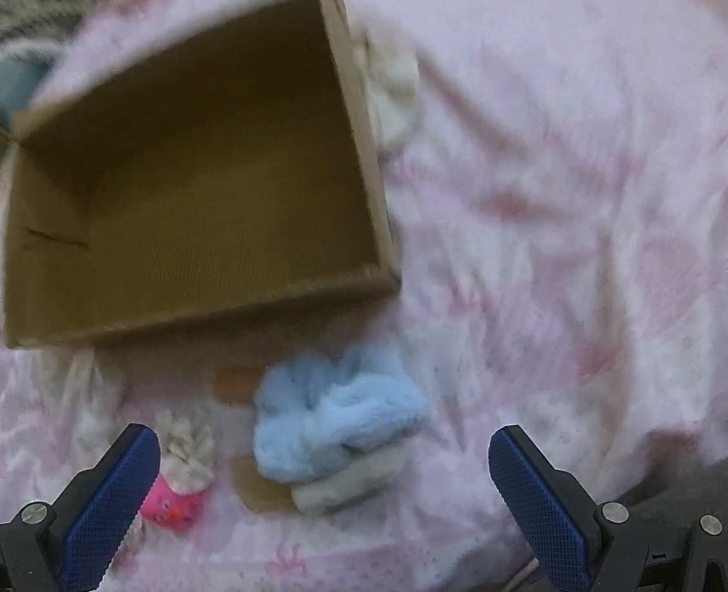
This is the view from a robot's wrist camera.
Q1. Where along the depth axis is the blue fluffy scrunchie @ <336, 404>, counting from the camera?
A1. Approximately 0.163 m.

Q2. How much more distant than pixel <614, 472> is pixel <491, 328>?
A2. Approximately 0.071 m.

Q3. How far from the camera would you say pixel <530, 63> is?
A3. Approximately 0.314 m.

